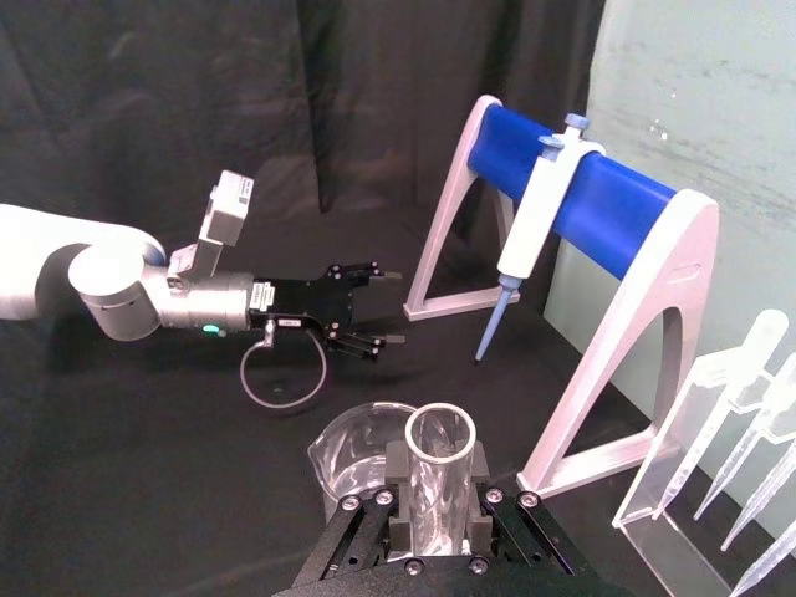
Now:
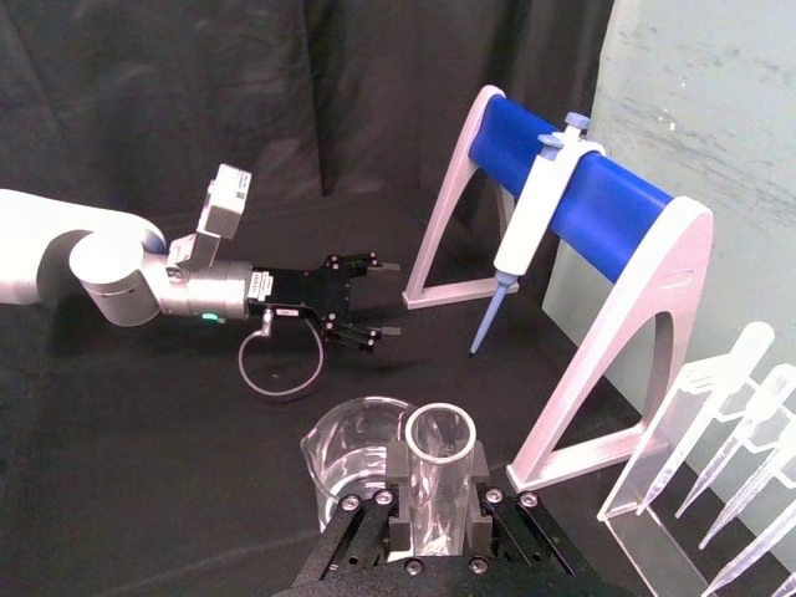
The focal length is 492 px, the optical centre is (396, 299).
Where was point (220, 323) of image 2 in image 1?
[221, 337]
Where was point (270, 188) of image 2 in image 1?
[269, 205]
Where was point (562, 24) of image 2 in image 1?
[553, 40]
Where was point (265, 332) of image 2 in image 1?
[267, 343]
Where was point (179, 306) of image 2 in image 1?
[180, 318]
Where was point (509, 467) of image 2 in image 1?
[519, 474]
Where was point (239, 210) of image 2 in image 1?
[242, 216]
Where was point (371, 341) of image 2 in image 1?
[375, 349]
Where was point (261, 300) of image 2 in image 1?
[263, 310]
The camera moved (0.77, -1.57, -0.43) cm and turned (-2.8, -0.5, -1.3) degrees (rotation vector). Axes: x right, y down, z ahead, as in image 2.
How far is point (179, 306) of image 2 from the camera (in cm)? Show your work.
Same point in image 1: (180, 318)
Lens distortion: small
With the camera's turn undone = (180, 318) rotated by (2.8, 0.5, 1.3) degrees = (185, 289)
Shift in y = 289 - 306 = -17 px
Pixels from centre = 289 - 299 = -10 px
Depth = (focal length · move down - pixels from centre · move ahead) / shift = (492 · (-1.57) - (-10) · (-0.43)) / (-17) = (-772.44 - 4.3) / (-17) = -776.74 / (-17) = 45.7 cm
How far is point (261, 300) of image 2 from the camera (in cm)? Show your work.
Same point in image 1: (263, 310)
Lens distortion: small
With the camera's turn undone = (263, 310) rotated by (2.8, 0.5, 1.3) degrees = (268, 283)
Shift in y = 283 - 300 = -17 px
Pixels from centre = 283 - 299 = -16 px
Depth = (focal length · move down - pixels from centre · move ahead) / shift = (492 · (-1.57) - (-16) · (-0.43)) / (-17) = (-772.44 - 6.88) / (-17) = -779.32 / (-17) = 45.8 cm
